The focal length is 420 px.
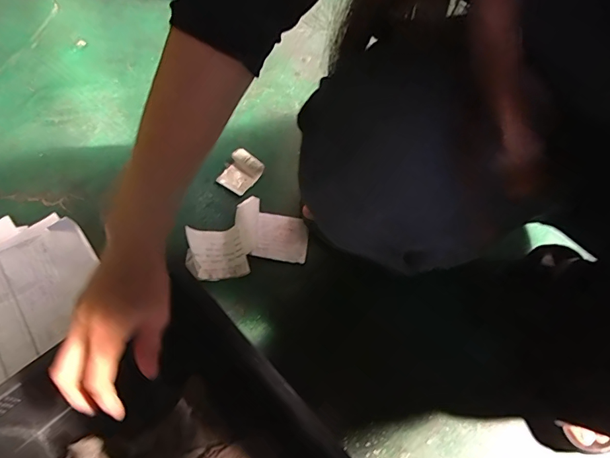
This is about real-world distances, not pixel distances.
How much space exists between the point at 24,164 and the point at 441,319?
619 millimetres

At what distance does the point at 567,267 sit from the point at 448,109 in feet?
1.231

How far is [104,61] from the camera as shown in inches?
28.36

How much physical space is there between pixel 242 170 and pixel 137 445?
0.383m

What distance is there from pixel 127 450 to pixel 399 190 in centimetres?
40.7

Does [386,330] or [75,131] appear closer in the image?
[386,330]

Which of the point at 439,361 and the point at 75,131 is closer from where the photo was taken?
the point at 439,361

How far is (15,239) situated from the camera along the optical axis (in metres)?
0.549

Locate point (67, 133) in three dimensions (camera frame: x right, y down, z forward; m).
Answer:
(-0.365, -0.144, 0.650)

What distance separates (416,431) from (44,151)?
0.643m

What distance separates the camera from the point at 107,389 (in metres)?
0.313

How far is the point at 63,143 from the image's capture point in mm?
641

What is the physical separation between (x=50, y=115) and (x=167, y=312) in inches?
19.61

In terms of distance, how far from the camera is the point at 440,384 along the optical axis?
48.8 centimetres

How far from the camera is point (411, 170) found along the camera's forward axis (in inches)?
7.82

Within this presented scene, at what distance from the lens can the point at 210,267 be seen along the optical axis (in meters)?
0.554

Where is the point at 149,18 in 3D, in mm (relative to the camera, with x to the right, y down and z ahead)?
(-280, -373, 777)

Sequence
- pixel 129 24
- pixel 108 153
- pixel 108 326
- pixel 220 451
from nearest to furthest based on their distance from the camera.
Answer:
pixel 108 326 < pixel 220 451 < pixel 108 153 < pixel 129 24

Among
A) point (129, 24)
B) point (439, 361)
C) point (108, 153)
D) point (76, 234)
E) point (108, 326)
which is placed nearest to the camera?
point (108, 326)

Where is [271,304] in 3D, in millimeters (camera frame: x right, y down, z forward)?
(-43, 99, 534)

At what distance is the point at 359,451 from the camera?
1.506 feet

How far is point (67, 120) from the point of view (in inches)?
26.04

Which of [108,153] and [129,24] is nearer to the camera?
[108,153]
